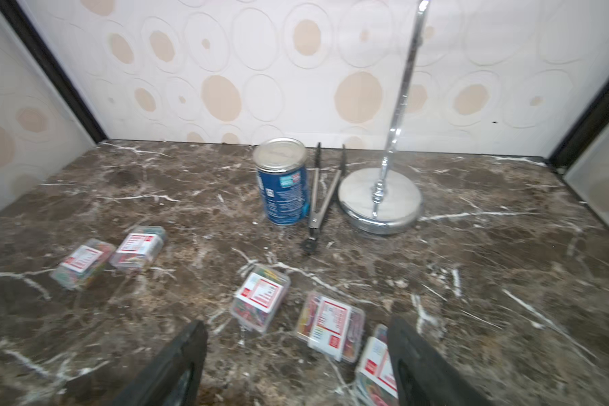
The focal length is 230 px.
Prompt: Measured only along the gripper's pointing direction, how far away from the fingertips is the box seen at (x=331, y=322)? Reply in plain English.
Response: That'd be 11.0 centimeters.

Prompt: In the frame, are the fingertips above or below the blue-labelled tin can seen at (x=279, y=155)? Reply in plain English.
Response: The fingertips appear below the blue-labelled tin can seen at (x=279, y=155) in the frame.

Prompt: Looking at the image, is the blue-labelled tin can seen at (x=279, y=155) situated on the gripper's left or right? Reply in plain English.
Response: I'm going with left.

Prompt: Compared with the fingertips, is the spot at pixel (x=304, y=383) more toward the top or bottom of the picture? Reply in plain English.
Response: The spot at pixel (x=304, y=383) is nearer the bottom of the picture than the fingertips.

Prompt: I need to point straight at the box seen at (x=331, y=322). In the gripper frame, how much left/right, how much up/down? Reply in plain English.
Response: Go 3.9 centimeters right and 13.9 centimeters down.

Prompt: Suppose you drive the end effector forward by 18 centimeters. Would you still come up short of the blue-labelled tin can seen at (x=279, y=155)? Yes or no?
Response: Yes

